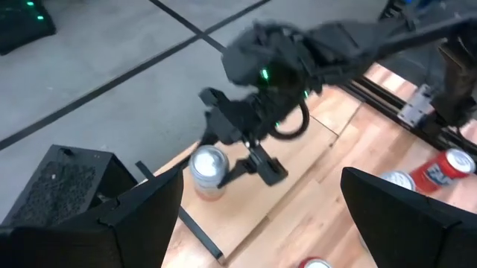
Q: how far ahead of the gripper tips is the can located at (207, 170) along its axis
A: about 27.0 centimetres
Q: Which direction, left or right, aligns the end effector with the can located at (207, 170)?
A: left
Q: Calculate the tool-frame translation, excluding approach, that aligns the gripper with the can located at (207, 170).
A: 6.8 centimetres to the left and 13.9 centimetres down
